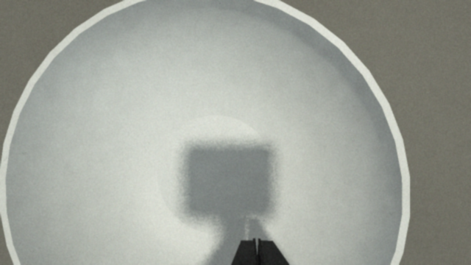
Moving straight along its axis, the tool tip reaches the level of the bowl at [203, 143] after 0.08 m.
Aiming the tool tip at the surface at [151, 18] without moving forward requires 0.05 m to the left and 0.09 m up.
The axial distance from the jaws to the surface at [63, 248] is 0.04 m.
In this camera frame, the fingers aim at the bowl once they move up.
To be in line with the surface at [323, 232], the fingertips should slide 0.04 m to the right.
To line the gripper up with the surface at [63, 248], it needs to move 0.09 m to the left.
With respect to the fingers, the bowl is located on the left.
